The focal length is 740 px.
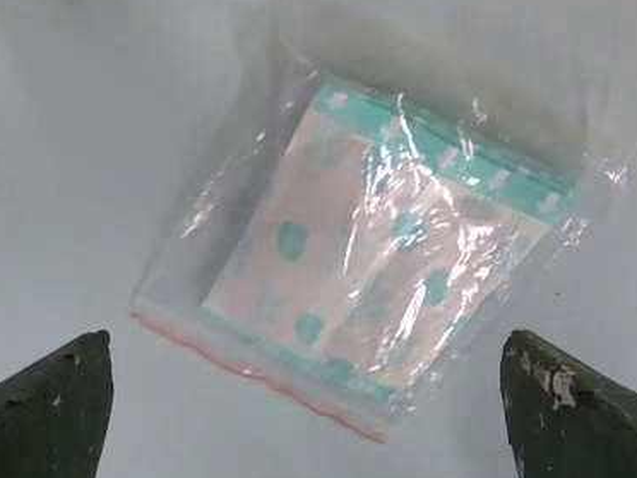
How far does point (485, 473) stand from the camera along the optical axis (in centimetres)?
24.1

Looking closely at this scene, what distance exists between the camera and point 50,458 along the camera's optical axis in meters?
0.112

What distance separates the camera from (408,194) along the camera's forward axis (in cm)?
18.6

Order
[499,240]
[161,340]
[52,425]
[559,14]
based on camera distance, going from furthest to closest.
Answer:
[161,340] → [499,240] → [559,14] → [52,425]

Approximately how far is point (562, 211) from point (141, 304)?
0.123 meters

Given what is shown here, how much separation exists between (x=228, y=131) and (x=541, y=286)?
3.62 inches

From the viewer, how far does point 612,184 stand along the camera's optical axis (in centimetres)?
17.7

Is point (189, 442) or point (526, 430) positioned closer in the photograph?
point (526, 430)

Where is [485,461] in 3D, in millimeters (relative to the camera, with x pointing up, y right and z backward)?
(-72, 54, -238)

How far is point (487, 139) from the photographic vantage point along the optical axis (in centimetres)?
17.5

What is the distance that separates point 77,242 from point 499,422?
138 millimetres

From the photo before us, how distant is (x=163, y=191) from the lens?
0.196m

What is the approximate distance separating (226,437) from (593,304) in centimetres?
12.8

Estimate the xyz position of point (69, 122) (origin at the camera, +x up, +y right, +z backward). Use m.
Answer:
(0.030, -0.064, -0.189)

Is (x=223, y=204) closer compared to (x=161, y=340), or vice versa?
(x=223, y=204)

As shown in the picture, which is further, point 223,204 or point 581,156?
point 223,204

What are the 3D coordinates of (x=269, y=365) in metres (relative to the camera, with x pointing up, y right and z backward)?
(-0.039, -0.015, -0.227)

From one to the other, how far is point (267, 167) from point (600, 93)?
80mm

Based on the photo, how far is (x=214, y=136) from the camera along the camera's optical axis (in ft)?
0.606

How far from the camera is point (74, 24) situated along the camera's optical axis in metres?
0.173

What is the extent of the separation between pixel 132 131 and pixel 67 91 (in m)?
0.018

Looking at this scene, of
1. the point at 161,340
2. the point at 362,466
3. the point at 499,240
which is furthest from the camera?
the point at 362,466

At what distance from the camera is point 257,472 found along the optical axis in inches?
10.15
